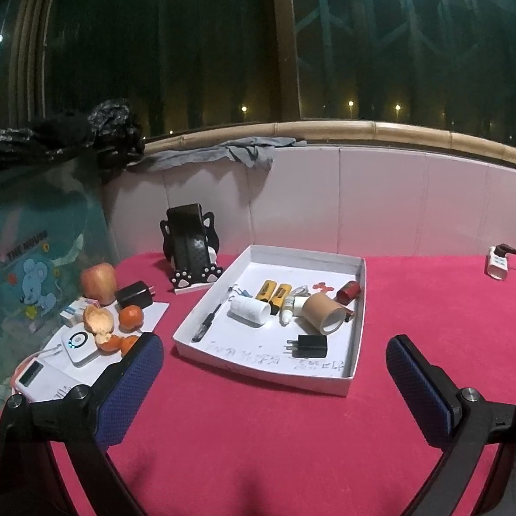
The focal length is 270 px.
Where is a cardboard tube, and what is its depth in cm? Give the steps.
Pixel: (322, 312)
Edge pixels: (311, 324), (334, 301)
Apparent size = sqrt((334 - 311)**2 + (324 - 301)**2) = 33 px
Real size ~ 4.8 cm
Depth = focal length * real size / apparent size = 270 * 4.8 / 33 = 39.3 cm
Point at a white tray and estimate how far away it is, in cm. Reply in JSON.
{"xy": [237, 345], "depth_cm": 38.8}
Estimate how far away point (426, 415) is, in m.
0.068
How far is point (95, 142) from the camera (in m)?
0.407
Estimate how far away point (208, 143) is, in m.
0.540
